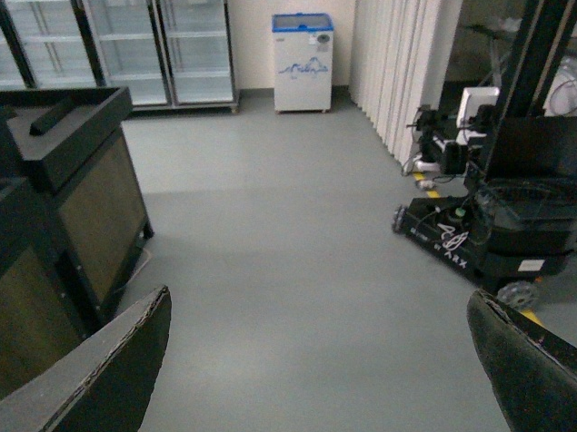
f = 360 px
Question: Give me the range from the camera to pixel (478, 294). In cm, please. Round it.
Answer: 10 centimetres.

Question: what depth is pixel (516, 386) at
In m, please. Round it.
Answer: 0.08 metres.

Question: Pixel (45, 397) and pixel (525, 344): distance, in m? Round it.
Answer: 0.10 metres.

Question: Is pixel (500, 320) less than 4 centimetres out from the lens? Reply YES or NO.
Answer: NO.

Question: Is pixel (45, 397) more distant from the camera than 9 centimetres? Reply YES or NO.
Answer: NO.

